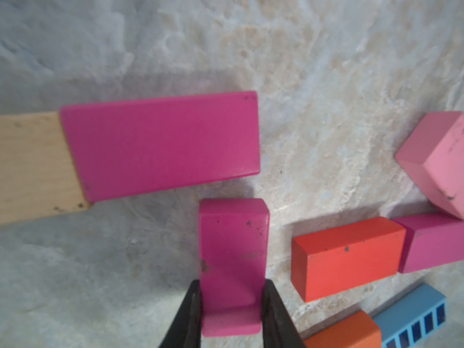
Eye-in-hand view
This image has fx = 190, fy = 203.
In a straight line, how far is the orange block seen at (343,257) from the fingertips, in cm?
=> Around 5.8 cm to the orange block seen at (343,257).
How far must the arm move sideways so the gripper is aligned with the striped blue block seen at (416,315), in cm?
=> Approximately 13.1 cm right.
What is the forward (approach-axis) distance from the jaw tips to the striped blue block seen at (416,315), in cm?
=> 1.9 cm.
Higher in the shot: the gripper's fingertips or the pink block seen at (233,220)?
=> The pink block seen at (233,220) is higher in the shot.
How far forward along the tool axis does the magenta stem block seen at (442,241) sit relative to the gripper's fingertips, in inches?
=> 0.9 in ahead.
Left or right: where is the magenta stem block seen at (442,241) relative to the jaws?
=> Right for the magenta stem block seen at (442,241).
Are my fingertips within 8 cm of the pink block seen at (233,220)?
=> yes
